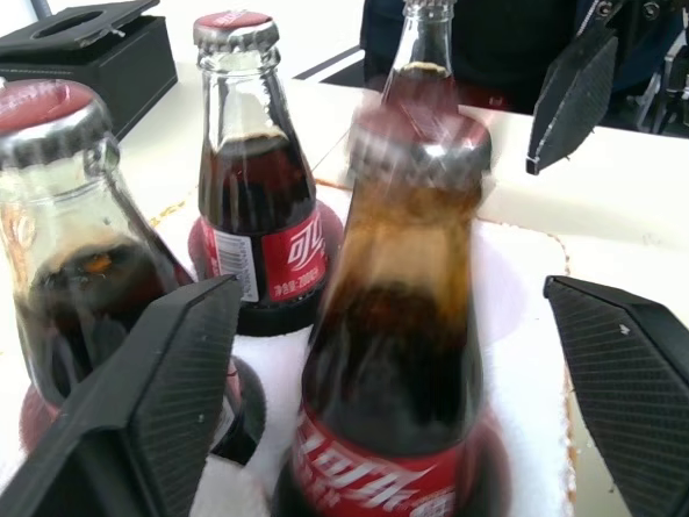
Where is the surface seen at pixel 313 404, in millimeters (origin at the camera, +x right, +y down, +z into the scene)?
(-7, 33, 104)

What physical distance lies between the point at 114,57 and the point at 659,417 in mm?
546

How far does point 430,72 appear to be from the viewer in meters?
0.27

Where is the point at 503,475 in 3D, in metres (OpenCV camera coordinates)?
(0.043, 0.059, 0.123)

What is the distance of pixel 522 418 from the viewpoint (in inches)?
5.36

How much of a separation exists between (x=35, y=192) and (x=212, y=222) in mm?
87

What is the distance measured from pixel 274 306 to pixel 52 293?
0.298 feet

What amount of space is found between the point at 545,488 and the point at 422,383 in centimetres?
6.0

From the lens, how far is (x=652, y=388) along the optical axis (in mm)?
66

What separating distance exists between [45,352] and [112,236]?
0.110ft

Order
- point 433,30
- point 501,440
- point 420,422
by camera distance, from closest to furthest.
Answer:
1. point 420,422
2. point 501,440
3. point 433,30

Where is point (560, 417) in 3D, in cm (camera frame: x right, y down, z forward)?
(6.5, 4.8, 13.7)

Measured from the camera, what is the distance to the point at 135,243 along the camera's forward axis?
0.357 feet

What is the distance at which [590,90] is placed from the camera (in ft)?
0.46

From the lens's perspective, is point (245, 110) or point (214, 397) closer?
point (214, 397)

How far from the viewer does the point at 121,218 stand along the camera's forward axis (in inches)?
4.09

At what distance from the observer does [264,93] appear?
0.16 m

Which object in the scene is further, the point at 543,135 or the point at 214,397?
the point at 543,135

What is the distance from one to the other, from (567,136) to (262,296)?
0.12m

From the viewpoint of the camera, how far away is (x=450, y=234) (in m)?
0.09

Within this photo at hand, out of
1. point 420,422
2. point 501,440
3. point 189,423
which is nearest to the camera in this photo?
point 189,423

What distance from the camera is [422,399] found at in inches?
3.70
